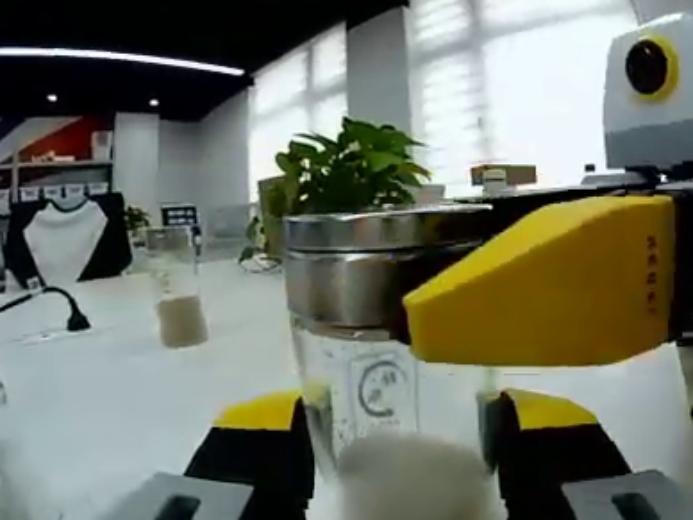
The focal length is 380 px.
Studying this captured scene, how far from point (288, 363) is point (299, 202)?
0.644m

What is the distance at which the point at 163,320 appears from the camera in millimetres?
372

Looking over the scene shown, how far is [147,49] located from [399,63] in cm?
302.7

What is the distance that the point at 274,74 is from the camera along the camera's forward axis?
3.858 meters

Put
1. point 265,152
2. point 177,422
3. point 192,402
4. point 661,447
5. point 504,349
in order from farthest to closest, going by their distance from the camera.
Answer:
1. point 265,152
2. point 192,402
3. point 177,422
4. point 661,447
5. point 504,349

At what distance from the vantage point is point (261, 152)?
414.3 cm

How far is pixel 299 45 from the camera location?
11.409 ft

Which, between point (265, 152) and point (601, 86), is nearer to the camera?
point (601, 86)

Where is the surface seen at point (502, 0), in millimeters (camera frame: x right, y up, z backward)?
(1016, 1790, -1975)

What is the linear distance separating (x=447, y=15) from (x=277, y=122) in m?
2.187

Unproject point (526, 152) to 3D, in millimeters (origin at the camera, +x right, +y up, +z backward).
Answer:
(1120, 673, -2104)

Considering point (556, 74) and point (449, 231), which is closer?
point (449, 231)

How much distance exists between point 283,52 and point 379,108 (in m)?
1.672

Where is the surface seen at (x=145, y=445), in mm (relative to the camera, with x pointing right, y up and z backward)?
(-127, -113, -186)

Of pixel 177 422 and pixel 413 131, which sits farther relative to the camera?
pixel 413 131

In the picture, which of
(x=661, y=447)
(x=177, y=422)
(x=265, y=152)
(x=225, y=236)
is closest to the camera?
(x=661, y=447)

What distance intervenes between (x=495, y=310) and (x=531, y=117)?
2.441 metres

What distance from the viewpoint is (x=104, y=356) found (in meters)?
0.335

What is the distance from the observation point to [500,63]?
2.098m

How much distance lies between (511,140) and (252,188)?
121.29 inches

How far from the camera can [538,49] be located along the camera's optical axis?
1.892 meters

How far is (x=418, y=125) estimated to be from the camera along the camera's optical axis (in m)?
2.634

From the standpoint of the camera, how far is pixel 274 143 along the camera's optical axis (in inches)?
155.62
